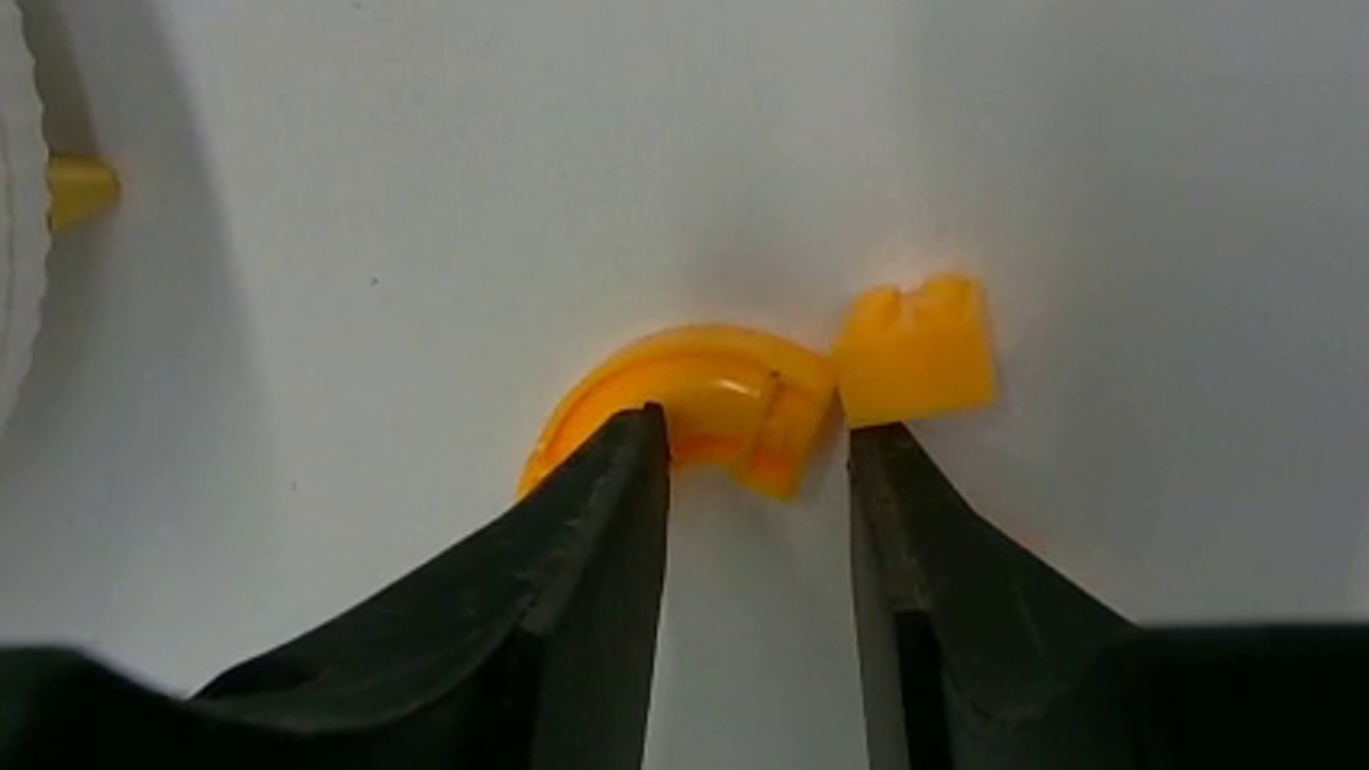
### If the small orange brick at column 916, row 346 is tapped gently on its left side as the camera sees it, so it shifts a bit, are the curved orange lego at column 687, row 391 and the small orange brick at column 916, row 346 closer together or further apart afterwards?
further apart

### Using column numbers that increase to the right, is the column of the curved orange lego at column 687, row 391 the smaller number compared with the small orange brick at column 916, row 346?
yes

